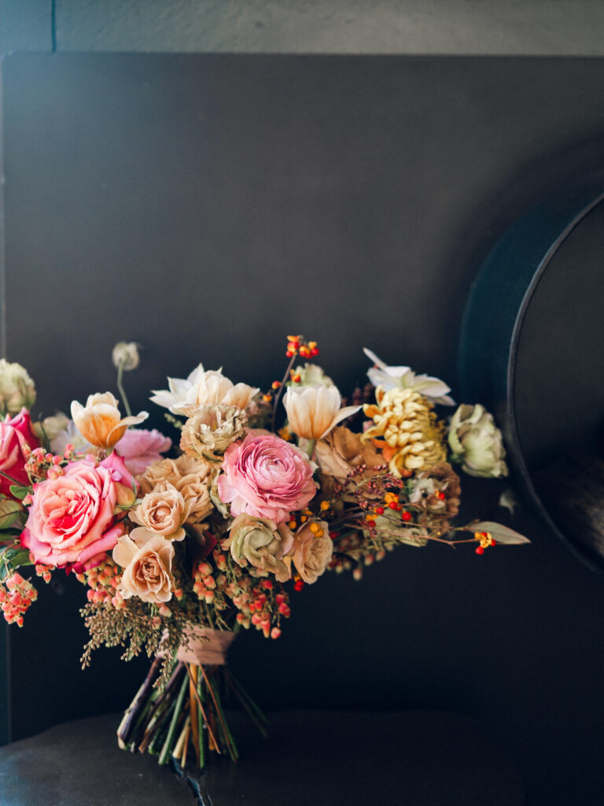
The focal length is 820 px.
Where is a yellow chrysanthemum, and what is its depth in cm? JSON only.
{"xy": [406, 430], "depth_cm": 63.1}
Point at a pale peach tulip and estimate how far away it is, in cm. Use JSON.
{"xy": [102, 420], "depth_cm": 58.5}
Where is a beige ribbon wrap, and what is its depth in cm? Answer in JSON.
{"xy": [205, 646], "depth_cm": 63.3}
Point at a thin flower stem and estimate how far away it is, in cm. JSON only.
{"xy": [219, 713], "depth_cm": 65.1}
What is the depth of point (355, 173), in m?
0.763
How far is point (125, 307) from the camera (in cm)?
76.4
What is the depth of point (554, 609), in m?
0.780
